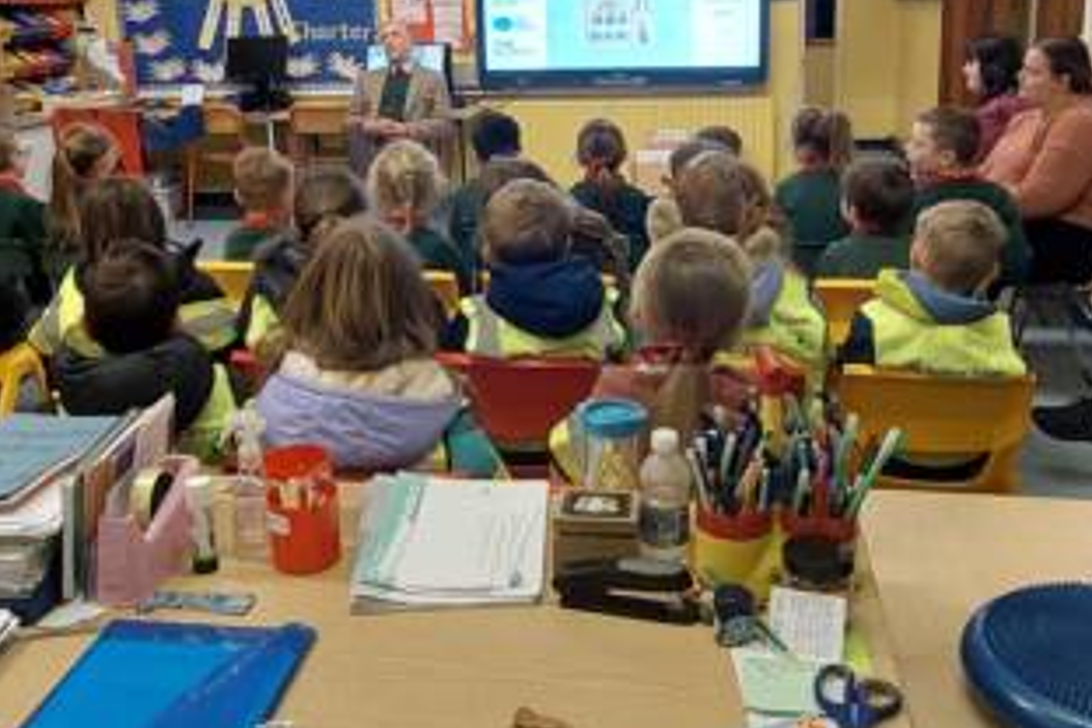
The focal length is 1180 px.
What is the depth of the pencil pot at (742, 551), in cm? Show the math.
Edge pixels: (689, 551), (781, 551)
Real size ≈ 9.8 cm
Apparent size = 781 − 689 = 92 px
Distance = focal length × real size / apparent size = 1180 × 9.8 / 92 = 125.7 cm
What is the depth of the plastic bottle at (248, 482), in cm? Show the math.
Edge pixels: (245, 406), (253, 556)
Real size ≈ 17.7 cm
Apparent size = √((253 − 245)² + (556 − 406)²) = 150 px
Distance = focal length × real size / apparent size = 1180 × 17.7 / 150 = 139.2 cm
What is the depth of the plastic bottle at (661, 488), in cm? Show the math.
Edge pixels: (672, 428), (656, 560)
Real size ≈ 14.8 cm
Apparent size = √((672 − 656)² + (560 − 428)²) = 133 px
Distance = focal length × real size / apparent size = 1180 × 14.8 / 133 = 131.3 cm
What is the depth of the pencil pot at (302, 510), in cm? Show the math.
Edge pixels: (298, 445), (308, 577)
Real size ≈ 15.1 cm
Apparent size = √((308 − 298)² + (577 − 445)²) = 132 px
Distance = focal length × real size / apparent size = 1180 × 15.1 / 132 = 135.0 cm
